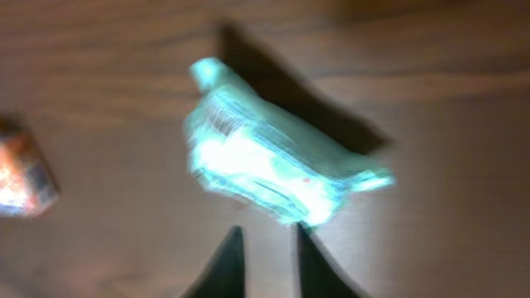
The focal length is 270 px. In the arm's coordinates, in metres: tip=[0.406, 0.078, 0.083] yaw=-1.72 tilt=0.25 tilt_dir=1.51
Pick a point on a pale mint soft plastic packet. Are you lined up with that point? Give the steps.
Pale mint soft plastic packet: pixel (266, 160)
Going straight down, the gripper lands at: (288, 170)
Error right in the picture ≈ -0.012 m
Error up in the picture ≈ 0.004 m
Picture right, in the arm's axes = (cos(yaw), sin(yaw)) = (cos(-1.72), sin(-1.72)) = (-0.149, -0.989)
Picture up, in the arm's axes = (-sin(yaw), cos(yaw)) = (0.989, -0.149)
Move = error right × picture right + error up × picture up = -0.012 × (-0.149, -0.989) + 0.004 × (0.989, -0.149) = (0.006, 0.011) m
Target = tip + move = (0.406, 0.078) + (0.006, 0.011) = (0.412, 0.089) m
Length of the move = √(0.006² + 0.011²) = 0.013 m
Lined up (within 0.02 m)? 0.013 < 0.02, so yes
